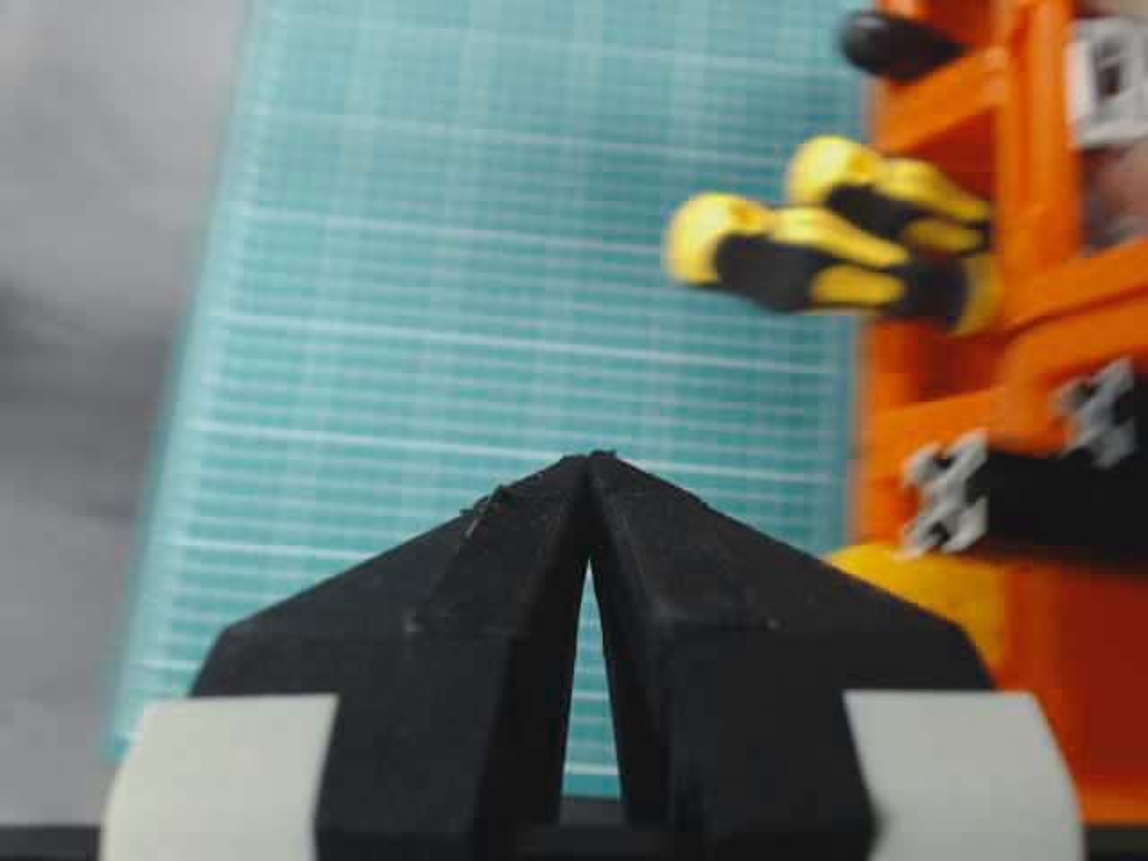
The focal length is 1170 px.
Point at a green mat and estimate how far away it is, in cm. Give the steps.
Position in the image: (503, 269)
Edge pixels: (176, 367), (850, 385)
Span in the image = √((850 − 176)² + (385 − 367)²) = 674 px
True span ≈ 28.5 cm
Depth = focal length × true span / span in the image = 1170 × 28.5 / 674 = 49.5 cm
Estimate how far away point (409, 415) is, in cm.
47.9
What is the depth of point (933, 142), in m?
0.333
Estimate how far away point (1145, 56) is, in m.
0.257
